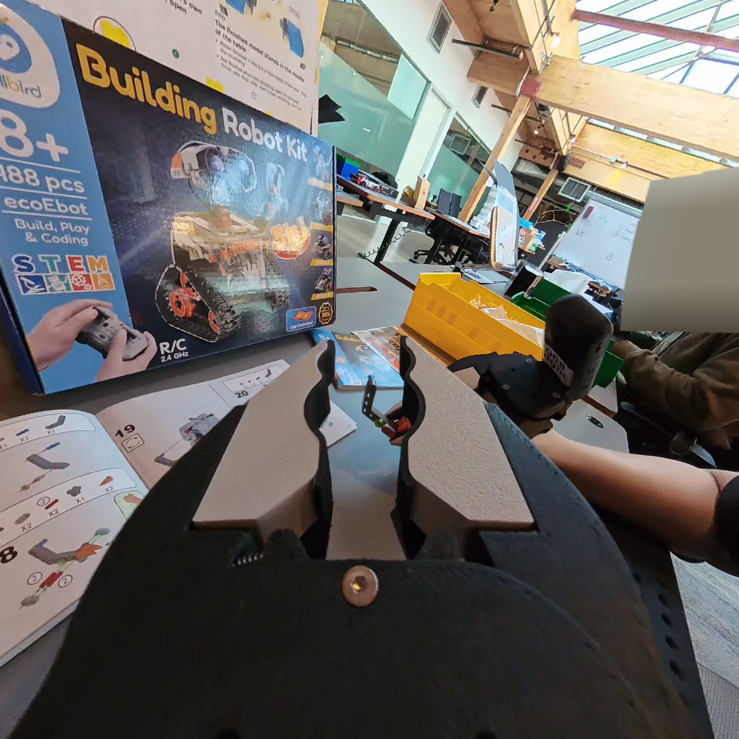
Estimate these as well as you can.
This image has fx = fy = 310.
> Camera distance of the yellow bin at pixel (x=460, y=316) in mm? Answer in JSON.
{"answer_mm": 549}
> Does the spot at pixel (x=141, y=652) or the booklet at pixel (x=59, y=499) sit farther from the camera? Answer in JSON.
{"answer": "booklet at pixel (x=59, y=499)"}
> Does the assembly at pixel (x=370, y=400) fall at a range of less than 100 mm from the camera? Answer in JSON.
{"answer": false}
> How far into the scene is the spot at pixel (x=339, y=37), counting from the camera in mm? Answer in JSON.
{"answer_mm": 4099}
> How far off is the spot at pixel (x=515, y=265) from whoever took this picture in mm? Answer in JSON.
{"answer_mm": 1438}
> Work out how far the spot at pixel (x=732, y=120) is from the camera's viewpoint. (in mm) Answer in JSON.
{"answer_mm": 4029}
